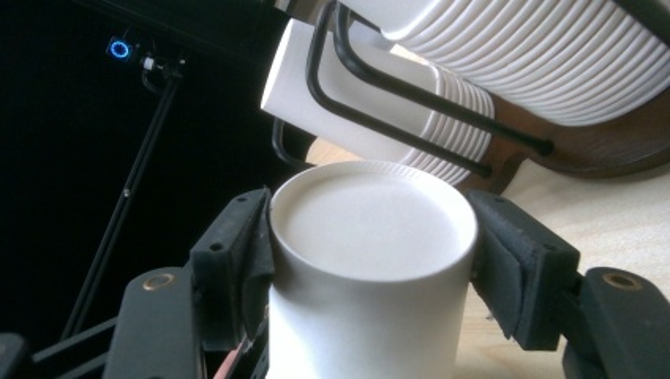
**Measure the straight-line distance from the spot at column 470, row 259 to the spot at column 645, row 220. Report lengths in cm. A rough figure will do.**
11cm

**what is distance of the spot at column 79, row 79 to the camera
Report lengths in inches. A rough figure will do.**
50in

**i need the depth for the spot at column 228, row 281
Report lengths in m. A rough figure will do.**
0.07m

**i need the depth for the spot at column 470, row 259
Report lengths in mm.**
82mm

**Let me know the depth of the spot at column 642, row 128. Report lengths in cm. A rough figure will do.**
14cm

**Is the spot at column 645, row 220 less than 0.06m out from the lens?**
No

